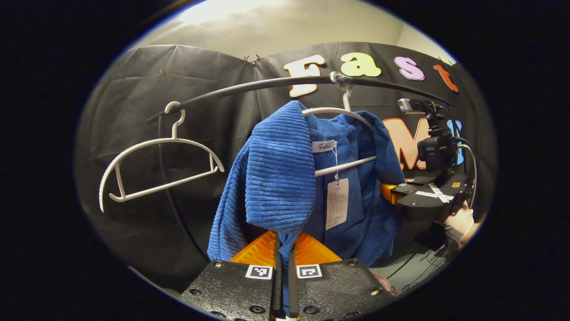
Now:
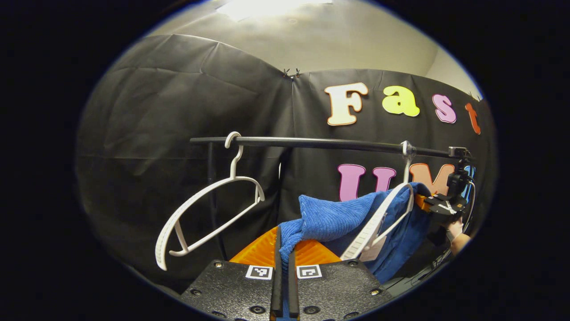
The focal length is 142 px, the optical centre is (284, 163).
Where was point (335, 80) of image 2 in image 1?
[293, 57]
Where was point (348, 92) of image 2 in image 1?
[306, 65]
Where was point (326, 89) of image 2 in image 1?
[284, 66]
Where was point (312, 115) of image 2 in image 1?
[275, 92]
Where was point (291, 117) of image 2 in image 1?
[256, 97]
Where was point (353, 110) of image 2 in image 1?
[313, 79]
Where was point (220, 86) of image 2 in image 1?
[180, 80]
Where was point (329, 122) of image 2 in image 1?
[291, 94]
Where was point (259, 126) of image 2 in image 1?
[223, 109]
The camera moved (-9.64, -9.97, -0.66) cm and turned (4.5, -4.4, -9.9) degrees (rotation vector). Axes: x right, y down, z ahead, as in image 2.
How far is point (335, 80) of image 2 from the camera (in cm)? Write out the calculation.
Same point in image 1: (293, 57)
Lens distortion: too large to triangulate
Depth ~ 78.6 cm
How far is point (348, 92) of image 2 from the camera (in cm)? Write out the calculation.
Same point in image 1: (306, 65)
Lens distortion: too large to triangulate
Depth ~ 72.4 cm
